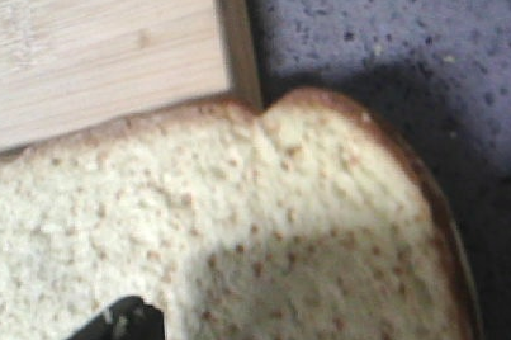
[request] Which way should the wooden cutting board located at 98,9 slide to reach the nearer side edge of the photo, left or right?
[reply] Left
[request] If a hook dragged the wooden cutting board located at 98,9 horizontally until it reached the nearer side edge of the picture, would it move left or right?
[reply] Left
